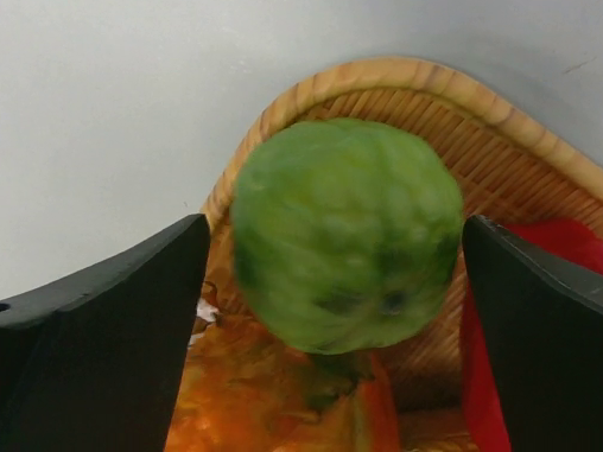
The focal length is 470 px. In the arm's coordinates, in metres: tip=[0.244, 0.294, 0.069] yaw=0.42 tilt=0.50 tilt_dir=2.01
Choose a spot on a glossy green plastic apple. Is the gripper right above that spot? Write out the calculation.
Glossy green plastic apple: at (346, 221)
Going straight down, the gripper lands at: (329, 215)
Error right in the picture: about 0.004 m
Error up in the picture: about 0.010 m
Picture right, in the arm's axes = (cos(yaw), sin(yaw)) = (cos(0.42), sin(0.42)) = (0.913, 0.408)
Picture up, in the arm's axes = (-sin(yaw), cos(yaw)) = (-0.408, 0.913)
Move = error right * picture right + error up * picture up = 0.004 * (0.913, 0.408) + 0.010 * (-0.408, 0.913) = (0.000, 0.011) m
Goal = tip + move = (0.244, 0.294) + (0.000, 0.011) = (0.244, 0.305) m
Distance to move = sqrt(0.000^2 + 0.011^2) = 0.011 m
Lined up (within 0.02 m)? 0.011 < 0.02, so yes
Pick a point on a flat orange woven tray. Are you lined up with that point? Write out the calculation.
Flat orange woven tray: at (524, 137)
Going straight down, the gripper lands at: (329, 215)
Error right in the picture: about 0.068 m
Error up in the picture: about 0.017 m
Picture right, in the arm's axes = (cos(yaw), sin(yaw)) = (cos(0.42), sin(0.42)) = (0.913, 0.408)
Picture up, in the arm's axes = (-sin(yaw), cos(yaw)) = (-0.408, 0.913)
Move = error right * picture right + error up * picture up = 0.068 * (0.913, 0.408) + 0.017 * (-0.408, 0.913) = (0.055, 0.043) m
Goal = tip + move = (0.244, 0.294) + (0.055, 0.043) = (0.299, 0.337) m
Distance to move = sqrt(0.055^2 + 0.043^2) = 0.070 m
Lined up (within 0.02 m)? 0.070 >= 0.02, so no
